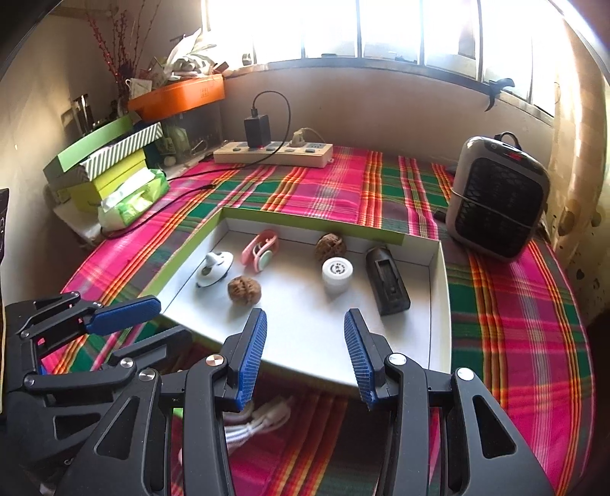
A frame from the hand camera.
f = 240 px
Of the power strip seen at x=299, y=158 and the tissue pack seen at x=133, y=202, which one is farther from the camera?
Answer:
The power strip, I'd say.
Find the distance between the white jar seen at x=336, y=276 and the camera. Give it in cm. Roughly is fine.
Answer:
Looks like 20 centimeters.
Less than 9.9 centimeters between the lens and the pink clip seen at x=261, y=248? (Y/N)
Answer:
N
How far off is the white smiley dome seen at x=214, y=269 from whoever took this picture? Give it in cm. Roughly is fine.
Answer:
Depth: 20 centimeters.
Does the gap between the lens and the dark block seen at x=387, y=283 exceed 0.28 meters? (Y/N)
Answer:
N
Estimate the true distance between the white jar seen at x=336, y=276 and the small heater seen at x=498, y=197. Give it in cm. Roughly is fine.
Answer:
~19 centimeters
